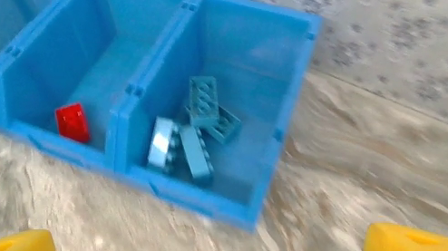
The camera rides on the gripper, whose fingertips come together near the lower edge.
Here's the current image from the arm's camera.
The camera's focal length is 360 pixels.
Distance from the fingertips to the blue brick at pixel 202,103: 32 cm.
